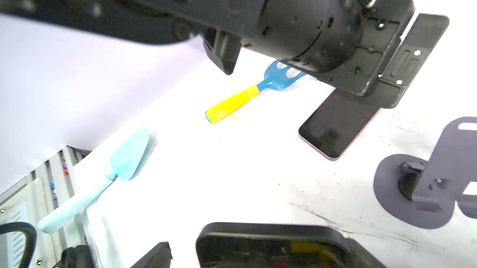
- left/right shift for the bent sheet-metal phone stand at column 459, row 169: Right by 17.5 cm
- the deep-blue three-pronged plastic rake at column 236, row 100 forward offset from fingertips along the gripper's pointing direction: 24.8 cm
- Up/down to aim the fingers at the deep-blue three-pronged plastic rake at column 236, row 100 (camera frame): Up
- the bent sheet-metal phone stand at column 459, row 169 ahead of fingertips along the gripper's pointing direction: 6.9 cm
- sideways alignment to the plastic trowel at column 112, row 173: Left by 24.1 cm
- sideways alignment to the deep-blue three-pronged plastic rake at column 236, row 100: Left by 3.3 cm
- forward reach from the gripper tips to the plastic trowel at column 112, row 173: 19.0 cm
